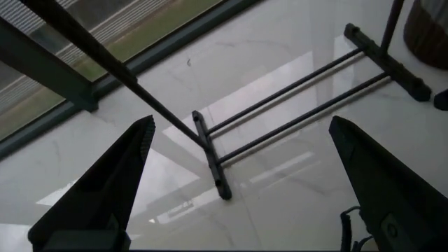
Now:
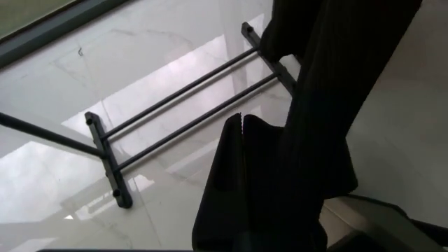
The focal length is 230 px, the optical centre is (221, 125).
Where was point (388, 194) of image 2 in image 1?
out of view
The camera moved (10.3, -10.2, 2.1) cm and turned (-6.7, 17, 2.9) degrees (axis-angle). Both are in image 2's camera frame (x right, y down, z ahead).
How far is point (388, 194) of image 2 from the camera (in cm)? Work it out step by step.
Match in image 1: out of view, so can't triangulate
Estimated depth ≈ 64.8 cm
